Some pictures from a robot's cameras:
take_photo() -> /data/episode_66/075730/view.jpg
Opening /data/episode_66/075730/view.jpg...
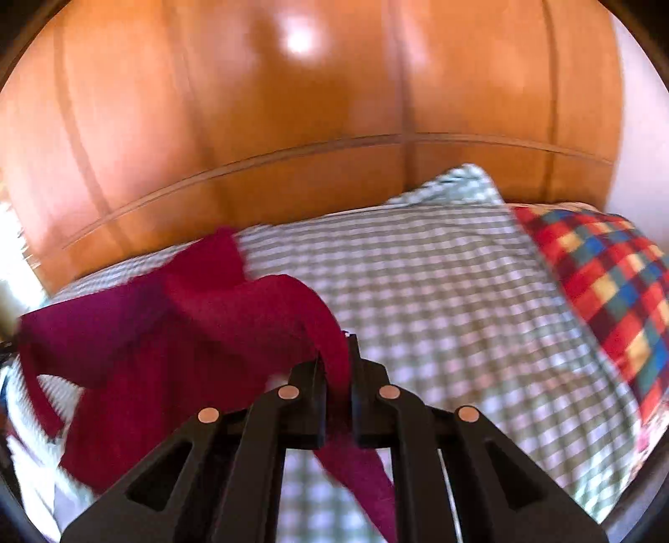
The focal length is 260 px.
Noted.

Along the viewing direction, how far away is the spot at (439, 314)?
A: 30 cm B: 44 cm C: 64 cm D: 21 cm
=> A: 30 cm
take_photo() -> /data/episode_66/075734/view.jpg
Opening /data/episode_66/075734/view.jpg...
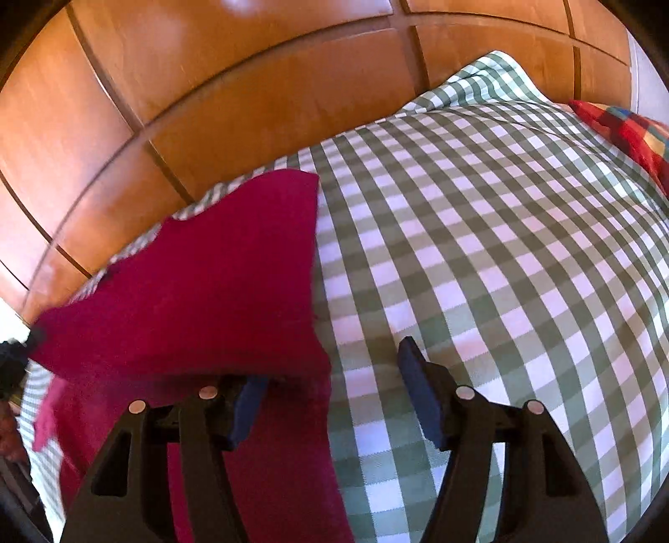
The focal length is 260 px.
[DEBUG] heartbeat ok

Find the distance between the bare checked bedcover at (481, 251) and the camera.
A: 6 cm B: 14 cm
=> B: 14 cm
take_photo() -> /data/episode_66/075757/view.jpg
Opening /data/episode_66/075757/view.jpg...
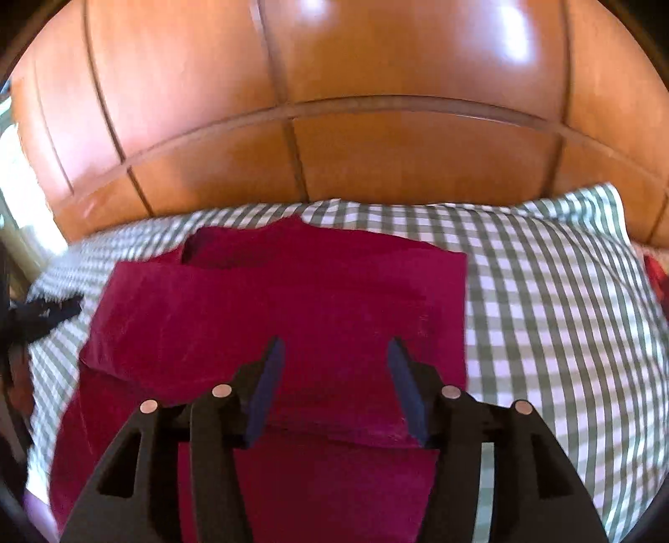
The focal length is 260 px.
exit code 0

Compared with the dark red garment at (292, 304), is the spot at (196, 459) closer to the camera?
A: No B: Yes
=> B: Yes
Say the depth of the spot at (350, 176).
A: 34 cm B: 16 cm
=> A: 34 cm
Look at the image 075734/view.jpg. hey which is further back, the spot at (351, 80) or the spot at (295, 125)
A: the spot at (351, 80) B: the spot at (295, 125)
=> B: the spot at (295, 125)
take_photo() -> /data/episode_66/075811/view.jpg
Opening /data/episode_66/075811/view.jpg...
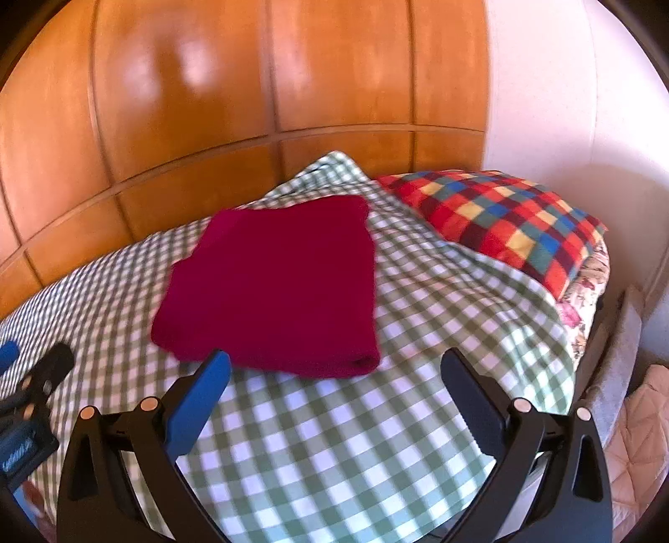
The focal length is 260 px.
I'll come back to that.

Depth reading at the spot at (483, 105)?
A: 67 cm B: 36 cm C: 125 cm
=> A: 67 cm
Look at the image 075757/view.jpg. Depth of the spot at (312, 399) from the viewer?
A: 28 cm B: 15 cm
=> B: 15 cm
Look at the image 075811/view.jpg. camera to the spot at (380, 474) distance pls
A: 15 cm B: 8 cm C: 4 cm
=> A: 15 cm
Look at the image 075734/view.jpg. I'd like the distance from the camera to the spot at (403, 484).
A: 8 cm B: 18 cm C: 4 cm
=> A: 8 cm
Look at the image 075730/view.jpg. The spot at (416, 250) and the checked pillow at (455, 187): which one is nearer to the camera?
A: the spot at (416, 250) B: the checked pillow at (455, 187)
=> A: the spot at (416, 250)
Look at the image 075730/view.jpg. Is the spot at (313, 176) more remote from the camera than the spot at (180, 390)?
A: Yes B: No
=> A: Yes
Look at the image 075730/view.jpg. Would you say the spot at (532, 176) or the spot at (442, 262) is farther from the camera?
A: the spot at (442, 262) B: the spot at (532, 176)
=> B: the spot at (532, 176)
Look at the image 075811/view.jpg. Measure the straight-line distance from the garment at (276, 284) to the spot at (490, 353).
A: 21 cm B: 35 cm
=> A: 21 cm
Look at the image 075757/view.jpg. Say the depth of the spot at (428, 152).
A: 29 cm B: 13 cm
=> A: 29 cm
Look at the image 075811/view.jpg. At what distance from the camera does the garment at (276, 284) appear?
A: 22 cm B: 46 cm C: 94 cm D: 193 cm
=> A: 22 cm
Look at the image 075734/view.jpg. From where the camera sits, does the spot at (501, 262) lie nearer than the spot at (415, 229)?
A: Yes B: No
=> A: Yes
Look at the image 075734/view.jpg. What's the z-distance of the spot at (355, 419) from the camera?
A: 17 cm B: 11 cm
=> B: 11 cm
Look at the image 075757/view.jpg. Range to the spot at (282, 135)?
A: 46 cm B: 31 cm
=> B: 31 cm
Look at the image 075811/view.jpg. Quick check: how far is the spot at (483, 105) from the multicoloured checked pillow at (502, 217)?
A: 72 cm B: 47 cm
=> A: 72 cm
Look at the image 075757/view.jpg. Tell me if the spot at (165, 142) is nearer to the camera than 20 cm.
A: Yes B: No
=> B: No
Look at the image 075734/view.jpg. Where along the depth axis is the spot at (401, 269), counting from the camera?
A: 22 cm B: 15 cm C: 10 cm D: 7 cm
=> B: 15 cm
